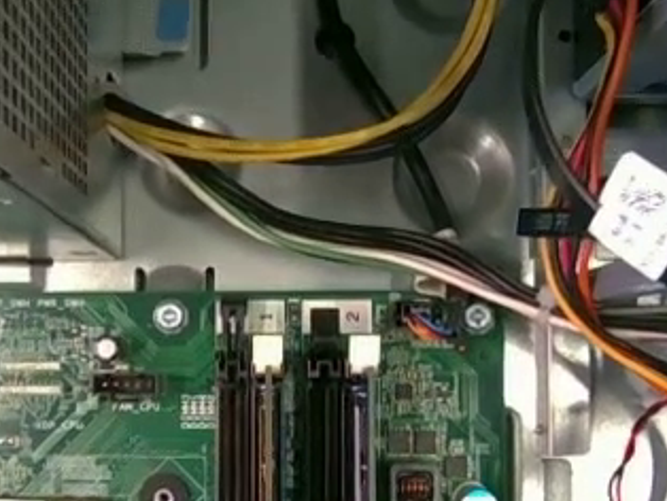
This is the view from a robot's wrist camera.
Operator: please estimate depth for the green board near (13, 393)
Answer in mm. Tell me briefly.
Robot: Around 192mm.
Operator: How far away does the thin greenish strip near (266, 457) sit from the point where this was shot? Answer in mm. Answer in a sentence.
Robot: I'd estimate 186mm.
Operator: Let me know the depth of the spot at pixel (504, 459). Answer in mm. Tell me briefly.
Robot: About 199mm from the camera.
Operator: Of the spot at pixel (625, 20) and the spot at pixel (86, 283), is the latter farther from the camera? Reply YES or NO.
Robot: YES
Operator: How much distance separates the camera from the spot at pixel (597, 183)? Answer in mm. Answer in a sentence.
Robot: It's 171mm away.
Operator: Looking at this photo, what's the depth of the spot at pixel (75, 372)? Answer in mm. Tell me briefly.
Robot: Looks like 194mm.
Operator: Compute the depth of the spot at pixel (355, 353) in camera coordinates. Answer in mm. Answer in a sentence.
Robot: The depth is 190mm.
